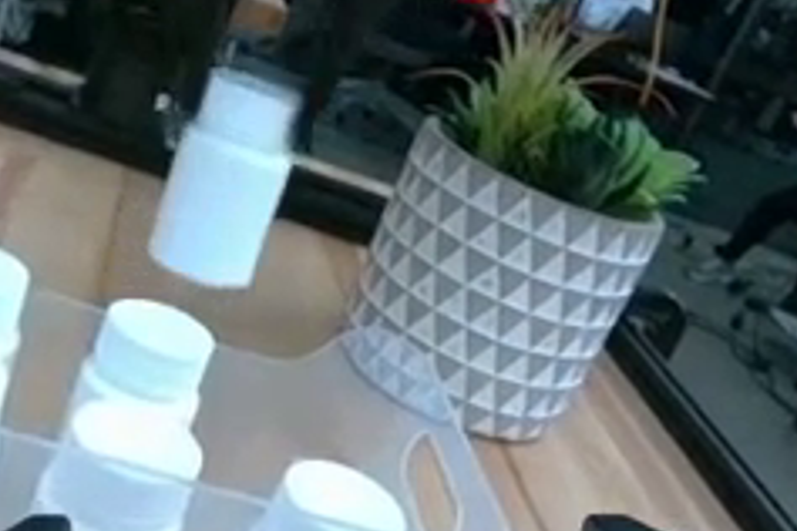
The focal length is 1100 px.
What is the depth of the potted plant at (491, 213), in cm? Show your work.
Actual span: about 12.5 cm
Endpoints: (404, 165), (630, 291)
Apparent span = sqrt((630 - 404)^2 + (291 - 165)^2) = 259 px
Distance from the camera = focal length * actual span / apparent span = 1100 * 12.5 / 259 = 53.1 cm
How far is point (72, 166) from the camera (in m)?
0.687
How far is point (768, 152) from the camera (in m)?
3.944
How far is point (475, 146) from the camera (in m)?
0.533
